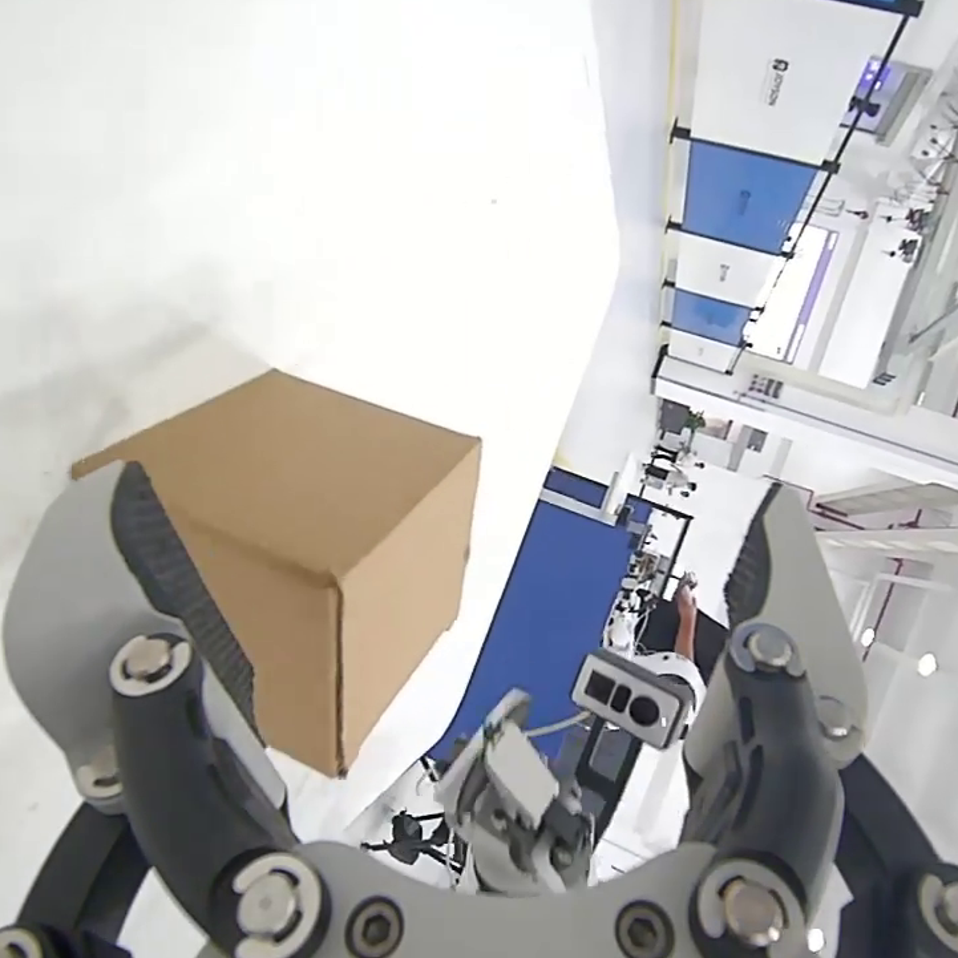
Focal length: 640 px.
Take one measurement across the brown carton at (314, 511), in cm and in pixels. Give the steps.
True size ≈ 10.5 cm
Edges: (228, 392), (421, 659)
Apparent size = √((421 - 228)² + (659 - 392)²) = 329 px
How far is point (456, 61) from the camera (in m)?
0.265
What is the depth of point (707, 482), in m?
7.463
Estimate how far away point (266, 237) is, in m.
0.199
